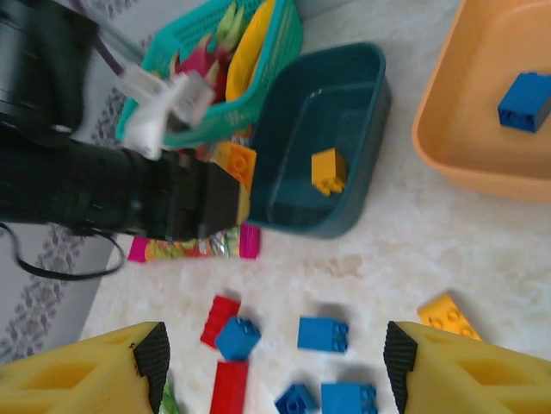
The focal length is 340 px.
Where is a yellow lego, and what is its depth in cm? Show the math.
Pixel: (328, 163)
Opposite edges: (329, 149), (329, 195)
Apparent span = 195 - 149 = 46 px
True span: about 5.5 cm
Distance = focal length * true span / apparent span = 340 * 5.5 / 46 = 40.7 cm
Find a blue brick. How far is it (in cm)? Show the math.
Pixel: (238, 338)
Opposite edges: (224, 357), (250, 321)
Apparent span = sqrt((250 - 224)^2 + (357 - 321)^2) = 44 px
True span: about 4.9 cm
Distance = focal length * true span / apparent span = 340 * 4.9 / 44 = 37.9 cm
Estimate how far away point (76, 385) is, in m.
0.066
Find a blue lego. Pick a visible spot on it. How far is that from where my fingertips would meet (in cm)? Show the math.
Where the fingertips would meet: at (277, 338), depth: about 9.3 cm
Blue lego: at (525, 107), depth: about 29.5 cm
Forward = object depth - fingertip depth = 29.5 - 9.3 = 20.2 cm
Right of the fingertips: about 21.9 cm
Down from the fingertips: about -12.6 cm
Total distance = sqrt(forward^2 + right^2 + down^2) = sqrt(20.2^2 + 21.9^2 + (-12.6)^2) = 32.3 cm
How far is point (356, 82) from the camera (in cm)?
45.4
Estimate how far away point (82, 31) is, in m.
0.170
